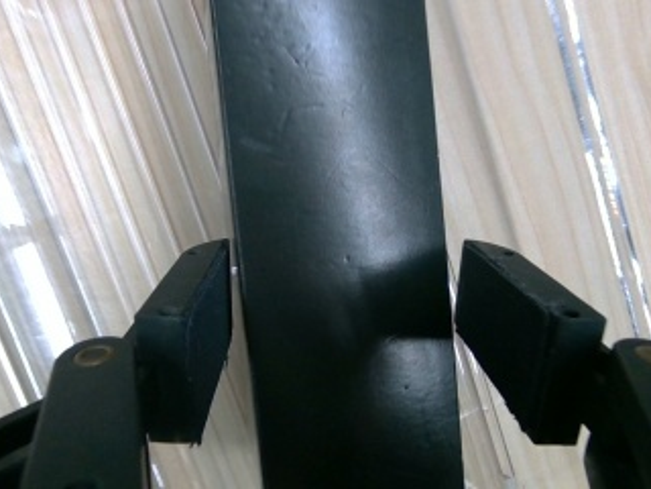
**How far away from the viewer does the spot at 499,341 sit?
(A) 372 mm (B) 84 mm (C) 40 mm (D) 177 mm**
(B)

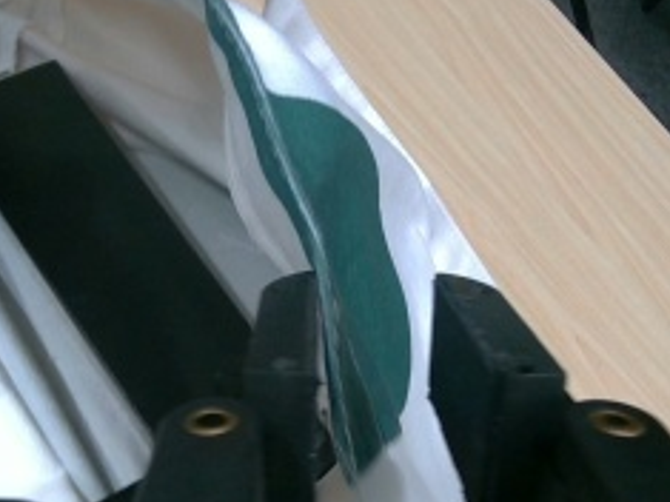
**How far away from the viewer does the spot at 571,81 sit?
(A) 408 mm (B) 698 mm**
(A)

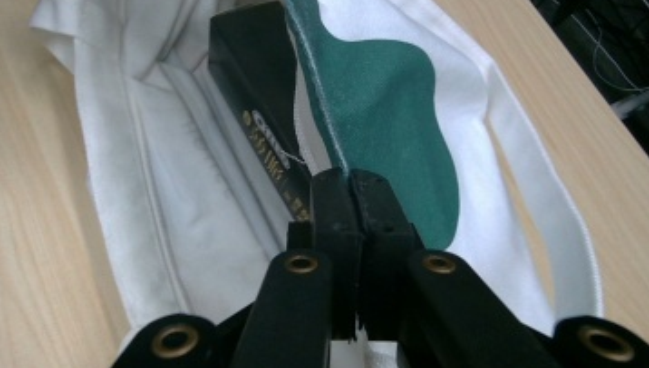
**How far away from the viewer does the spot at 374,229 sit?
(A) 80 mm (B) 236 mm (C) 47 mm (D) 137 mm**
(A)

